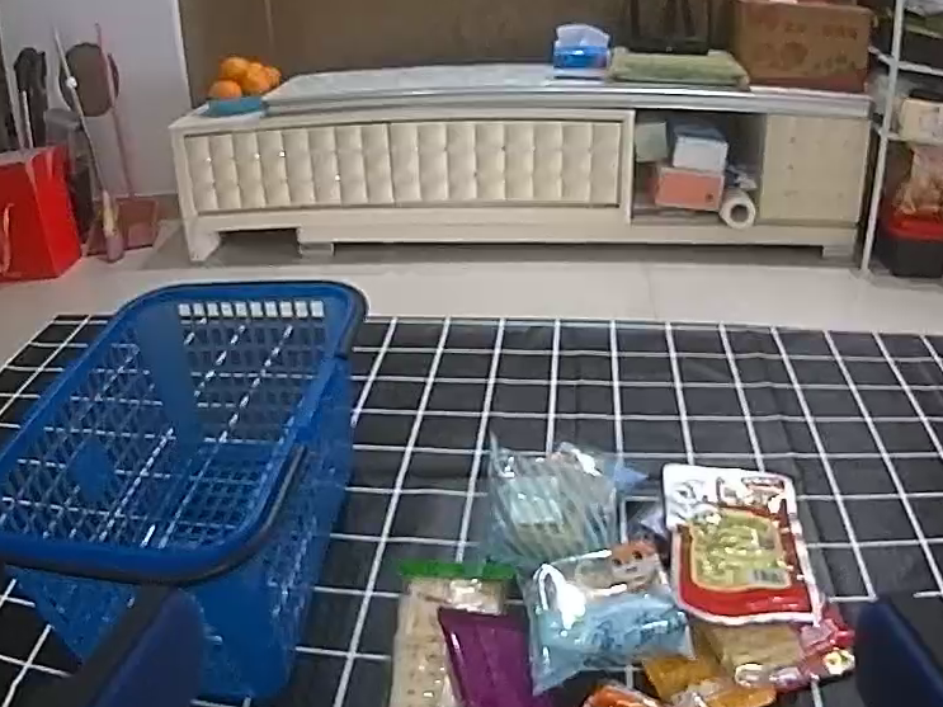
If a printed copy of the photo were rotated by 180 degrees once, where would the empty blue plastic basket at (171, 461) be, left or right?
right
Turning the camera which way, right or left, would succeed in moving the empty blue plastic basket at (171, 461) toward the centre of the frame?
left
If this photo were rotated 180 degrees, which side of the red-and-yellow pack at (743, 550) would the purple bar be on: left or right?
right
